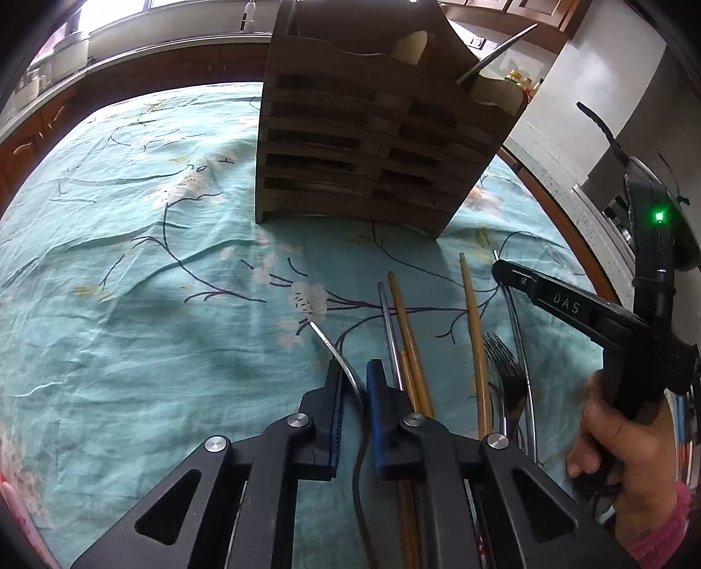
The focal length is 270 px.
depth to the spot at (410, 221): 220 mm
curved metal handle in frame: Yes
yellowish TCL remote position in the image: Not found
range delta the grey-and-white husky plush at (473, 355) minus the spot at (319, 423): Not found
